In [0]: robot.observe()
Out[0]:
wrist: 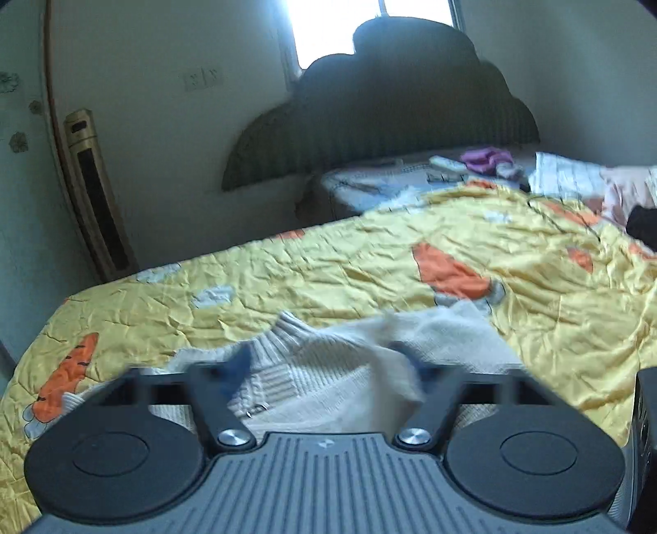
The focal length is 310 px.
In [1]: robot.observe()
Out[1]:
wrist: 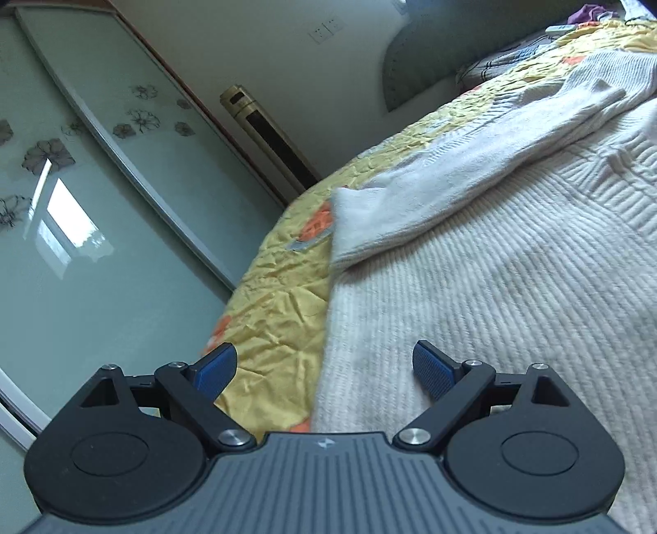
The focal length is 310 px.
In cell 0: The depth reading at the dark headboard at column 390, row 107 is 1345 millimeters.
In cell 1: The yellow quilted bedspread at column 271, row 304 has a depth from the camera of 342 millimeters.
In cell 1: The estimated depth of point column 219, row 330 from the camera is 399 millimeters.
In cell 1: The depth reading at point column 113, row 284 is 630 millimeters.
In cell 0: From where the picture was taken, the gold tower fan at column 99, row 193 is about 932 millimeters away.
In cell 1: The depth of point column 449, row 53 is 1133 millimeters.
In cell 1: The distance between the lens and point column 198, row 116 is 1332 millimeters.
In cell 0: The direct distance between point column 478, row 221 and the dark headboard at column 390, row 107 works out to 1052 millimeters.
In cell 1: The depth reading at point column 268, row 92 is 1339 millimeters.
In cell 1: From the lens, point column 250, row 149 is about 1495 millimeters away.
